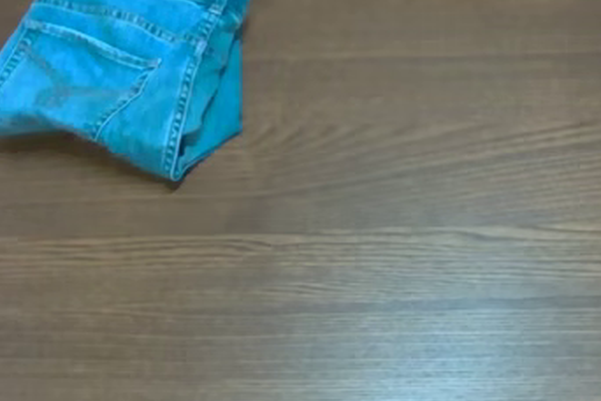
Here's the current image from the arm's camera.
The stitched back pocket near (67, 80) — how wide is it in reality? About 4.7 in, judging by the image.
